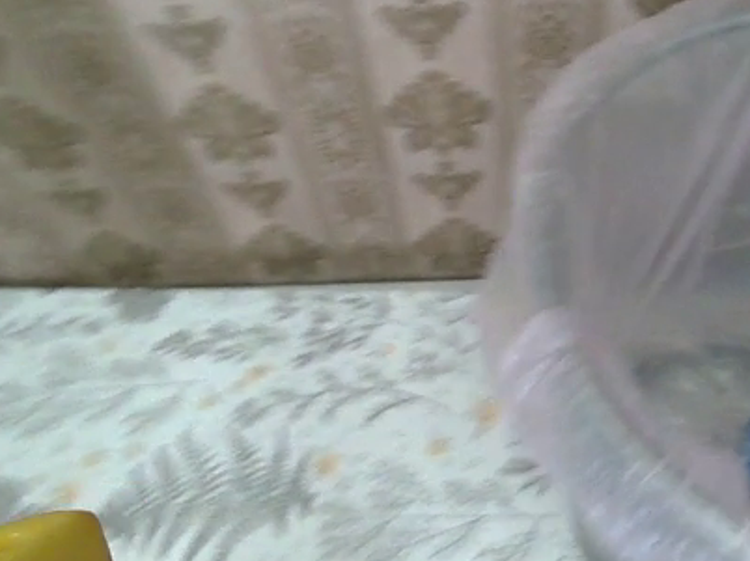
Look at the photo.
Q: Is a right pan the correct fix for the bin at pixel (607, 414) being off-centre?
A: yes
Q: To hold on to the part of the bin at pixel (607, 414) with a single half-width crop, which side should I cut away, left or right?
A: left
